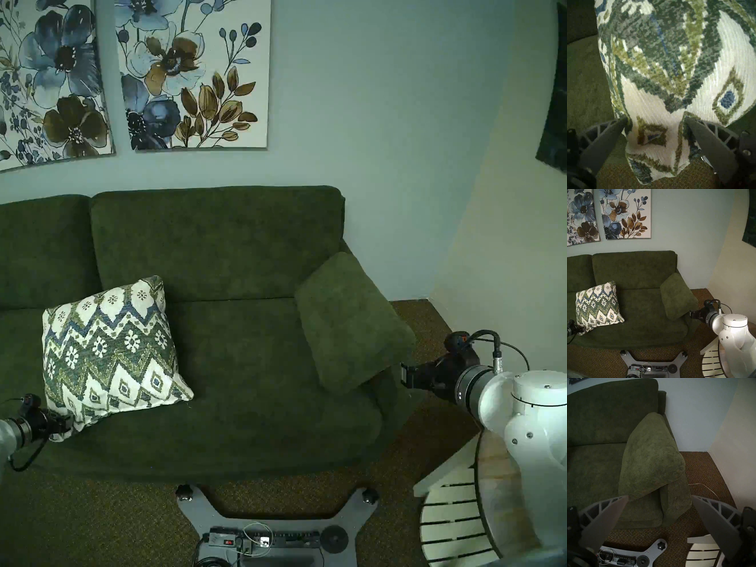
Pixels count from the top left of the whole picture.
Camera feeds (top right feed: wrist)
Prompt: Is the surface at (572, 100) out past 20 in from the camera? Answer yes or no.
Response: no

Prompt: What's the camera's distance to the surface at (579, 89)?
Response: The camera is 20.4 cm from the surface at (579, 89).

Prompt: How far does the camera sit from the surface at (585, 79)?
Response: 21.8 cm, roughly.

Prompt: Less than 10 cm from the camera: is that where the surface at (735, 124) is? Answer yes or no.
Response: no

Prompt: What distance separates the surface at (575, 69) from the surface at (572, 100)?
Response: 12.7 cm

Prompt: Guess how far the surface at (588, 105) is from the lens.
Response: The camera is 18.3 cm from the surface at (588, 105).

